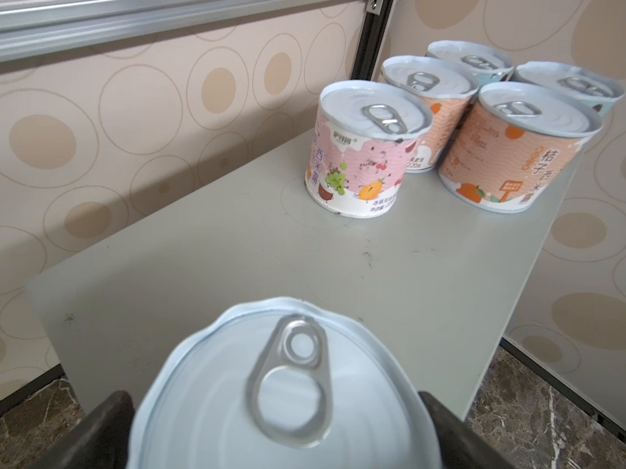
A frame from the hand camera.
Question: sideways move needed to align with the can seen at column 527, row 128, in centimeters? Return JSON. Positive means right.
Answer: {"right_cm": 16.6}

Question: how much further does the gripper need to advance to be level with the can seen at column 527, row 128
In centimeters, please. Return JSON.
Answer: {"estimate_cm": 12.8}

